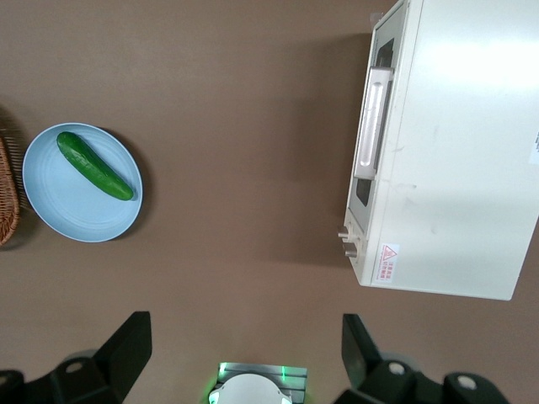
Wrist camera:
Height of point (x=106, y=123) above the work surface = 0.000 meters.
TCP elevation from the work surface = 0.461 meters.
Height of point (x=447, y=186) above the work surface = 0.209 meters.
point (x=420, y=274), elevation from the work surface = 0.208 meters.
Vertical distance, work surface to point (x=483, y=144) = 0.209 meters.
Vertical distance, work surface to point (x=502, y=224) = 0.210 meters.
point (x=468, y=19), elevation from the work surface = 0.209 meters.
